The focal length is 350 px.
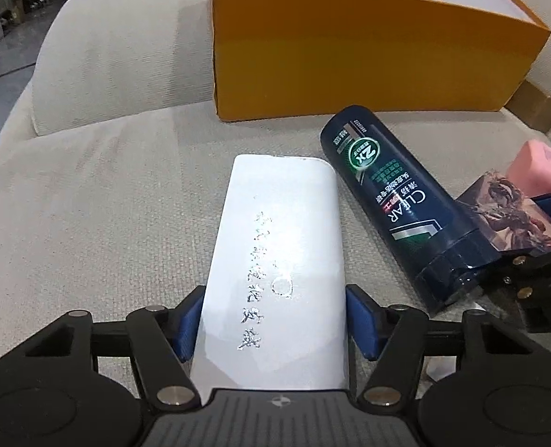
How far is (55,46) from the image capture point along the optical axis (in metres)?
0.325

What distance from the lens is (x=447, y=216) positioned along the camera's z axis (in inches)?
6.24

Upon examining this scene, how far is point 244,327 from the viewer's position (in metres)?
0.116

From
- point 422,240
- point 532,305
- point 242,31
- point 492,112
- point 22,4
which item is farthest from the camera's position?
point 22,4

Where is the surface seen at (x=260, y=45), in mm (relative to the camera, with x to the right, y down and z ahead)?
(-10, -115, 208)

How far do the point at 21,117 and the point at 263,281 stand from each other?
15.87 inches

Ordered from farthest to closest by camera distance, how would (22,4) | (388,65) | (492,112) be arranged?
1. (22,4)
2. (492,112)
3. (388,65)

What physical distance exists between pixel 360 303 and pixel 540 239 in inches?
5.01

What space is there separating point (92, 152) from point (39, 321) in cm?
14.6

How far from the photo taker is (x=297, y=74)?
0.772ft

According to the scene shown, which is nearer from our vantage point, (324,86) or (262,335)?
(262,335)

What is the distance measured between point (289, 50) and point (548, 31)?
9.50 inches

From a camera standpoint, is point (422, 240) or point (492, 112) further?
point (492, 112)

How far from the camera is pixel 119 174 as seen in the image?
0.747 feet

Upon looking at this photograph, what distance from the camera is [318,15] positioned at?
0.193 meters

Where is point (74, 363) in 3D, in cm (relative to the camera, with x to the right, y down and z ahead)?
(-4.5, 3.2, 6.6)

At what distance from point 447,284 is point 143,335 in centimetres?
13.1

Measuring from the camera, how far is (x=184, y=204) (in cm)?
20.7

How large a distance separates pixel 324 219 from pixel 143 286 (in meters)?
0.096

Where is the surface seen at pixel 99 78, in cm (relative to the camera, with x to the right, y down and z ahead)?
(-18.9, -15.2, 32.1)

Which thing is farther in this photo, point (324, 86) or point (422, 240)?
point (324, 86)

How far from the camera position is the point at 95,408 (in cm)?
5.5

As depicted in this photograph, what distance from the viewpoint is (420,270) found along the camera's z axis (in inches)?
6.29
